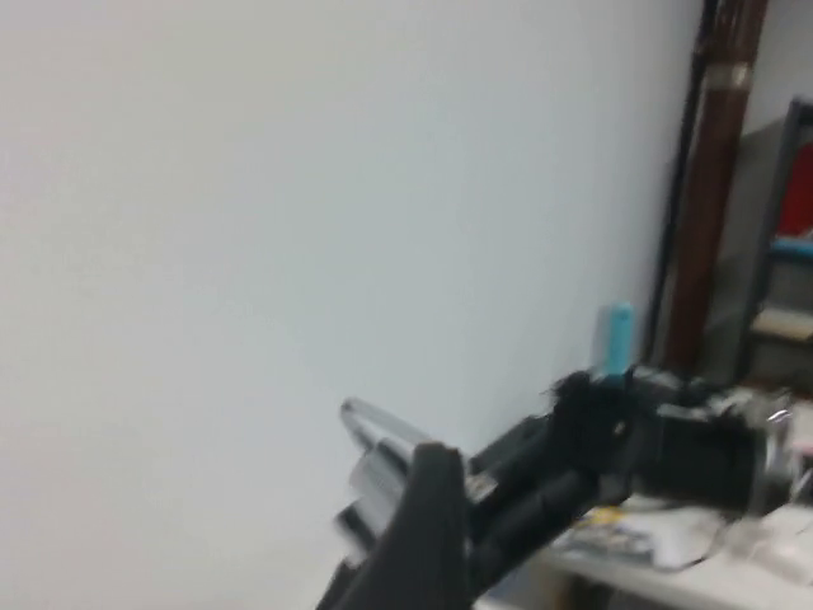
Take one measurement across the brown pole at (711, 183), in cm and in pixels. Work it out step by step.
Physical size ≈ 14.0 cm
Edge pixels: (688, 179), (729, 187)
Apparent size = √((729 − 688)² + (187 − 179)²) = 42 px
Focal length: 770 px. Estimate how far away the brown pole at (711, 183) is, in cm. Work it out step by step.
Distance from the camera = focal length × physical size ÷ apparent size = 770 × 14.0 ÷ 42 = 256.7 cm
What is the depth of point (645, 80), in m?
2.043
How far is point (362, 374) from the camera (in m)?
1.000
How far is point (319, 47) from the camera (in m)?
0.788
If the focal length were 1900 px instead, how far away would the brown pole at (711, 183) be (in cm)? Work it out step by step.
Distance from the camera = focal length × physical size ÷ apparent size = 1900 × 14.0 ÷ 42 = 633.3 cm
